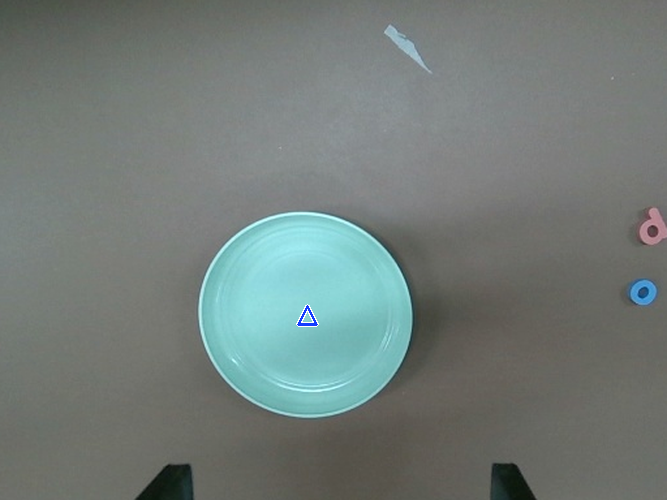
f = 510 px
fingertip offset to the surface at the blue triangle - left 2 in, then up 0 in, then forward 13 in
